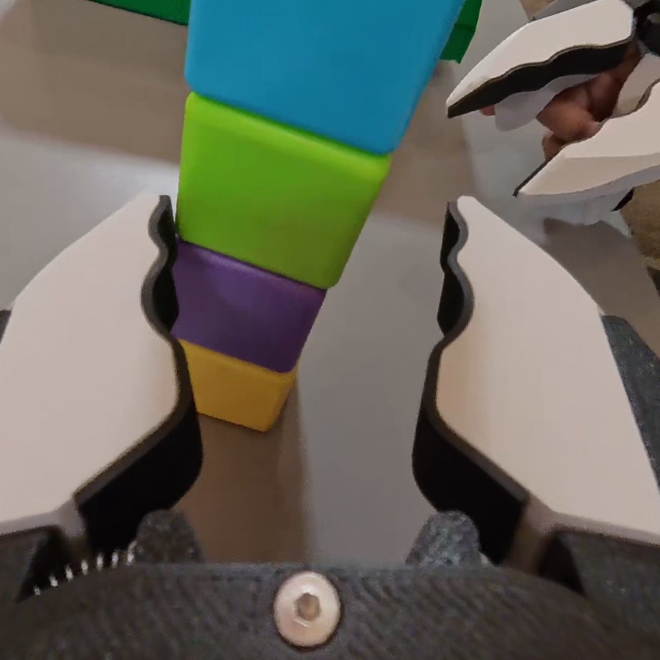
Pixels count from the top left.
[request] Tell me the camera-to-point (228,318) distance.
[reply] 14.8 cm
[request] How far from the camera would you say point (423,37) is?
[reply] 8.2 cm
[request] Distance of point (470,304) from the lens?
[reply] 9.2 cm
